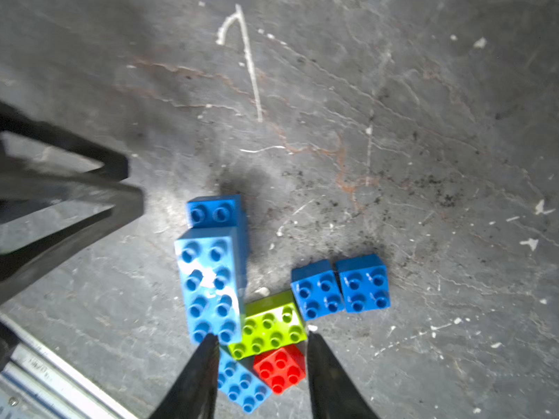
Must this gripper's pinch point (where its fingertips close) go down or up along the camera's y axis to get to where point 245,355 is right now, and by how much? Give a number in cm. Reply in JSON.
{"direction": "down", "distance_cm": 5.9}

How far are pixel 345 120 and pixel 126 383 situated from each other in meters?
0.304

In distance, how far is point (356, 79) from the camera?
16.0 cm

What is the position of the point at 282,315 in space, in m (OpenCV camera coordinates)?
(0.001, 0.074, 0.177)

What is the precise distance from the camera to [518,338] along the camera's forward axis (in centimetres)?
19.5

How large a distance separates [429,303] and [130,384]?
0.938 ft

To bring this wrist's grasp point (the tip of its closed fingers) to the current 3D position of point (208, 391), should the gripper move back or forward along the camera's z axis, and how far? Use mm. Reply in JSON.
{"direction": "back", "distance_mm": 19}

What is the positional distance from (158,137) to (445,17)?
204mm

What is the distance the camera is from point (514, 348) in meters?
0.198

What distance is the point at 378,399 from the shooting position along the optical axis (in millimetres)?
215

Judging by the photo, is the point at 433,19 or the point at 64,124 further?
the point at 64,124

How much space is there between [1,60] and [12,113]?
105 millimetres

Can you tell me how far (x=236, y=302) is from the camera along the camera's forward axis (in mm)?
138

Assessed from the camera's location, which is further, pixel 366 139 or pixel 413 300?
pixel 413 300

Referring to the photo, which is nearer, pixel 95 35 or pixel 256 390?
pixel 95 35

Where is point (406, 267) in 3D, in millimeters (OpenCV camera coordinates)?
(97, 42, 188)

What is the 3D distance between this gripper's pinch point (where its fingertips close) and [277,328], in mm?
96

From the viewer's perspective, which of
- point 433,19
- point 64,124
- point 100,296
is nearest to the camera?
point 433,19

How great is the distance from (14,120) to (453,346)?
0.328 m

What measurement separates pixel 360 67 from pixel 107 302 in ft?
0.898

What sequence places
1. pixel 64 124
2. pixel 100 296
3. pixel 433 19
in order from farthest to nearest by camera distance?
pixel 100 296 → pixel 64 124 → pixel 433 19

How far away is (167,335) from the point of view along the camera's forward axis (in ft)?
0.695

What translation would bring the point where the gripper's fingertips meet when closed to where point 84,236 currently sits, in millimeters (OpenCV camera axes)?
(-88, -39, 11)

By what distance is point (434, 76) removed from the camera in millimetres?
158

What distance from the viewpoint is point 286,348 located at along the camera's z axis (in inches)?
7.50

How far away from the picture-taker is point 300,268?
189mm

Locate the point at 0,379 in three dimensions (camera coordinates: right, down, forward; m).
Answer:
(-0.298, 0.169, 0.233)
